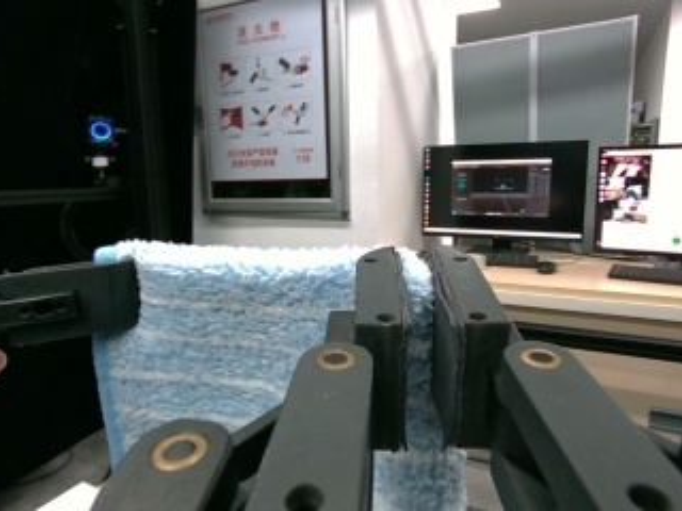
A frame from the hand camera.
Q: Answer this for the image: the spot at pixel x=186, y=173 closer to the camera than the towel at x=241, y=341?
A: No.
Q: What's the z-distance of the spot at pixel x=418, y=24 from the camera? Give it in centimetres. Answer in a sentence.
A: Along the camera's viewing axis, the spot at pixel x=418, y=24 is 173.3cm out.
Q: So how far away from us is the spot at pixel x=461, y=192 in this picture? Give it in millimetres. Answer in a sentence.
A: The spot at pixel x=461, y=192 appears at a camera distance of 1802mm.
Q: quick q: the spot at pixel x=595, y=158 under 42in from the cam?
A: No.
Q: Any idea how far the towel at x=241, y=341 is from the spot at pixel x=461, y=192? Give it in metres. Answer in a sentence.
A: The straight-line distance between the towel at x=241, y=341 and the spot at pixel x=461, y=192 is 1.752m.
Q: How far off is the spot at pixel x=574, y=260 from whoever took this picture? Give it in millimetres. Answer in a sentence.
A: In camera coordinates, the spot at pixel x=574, y=260 has a depth of 1607mm.
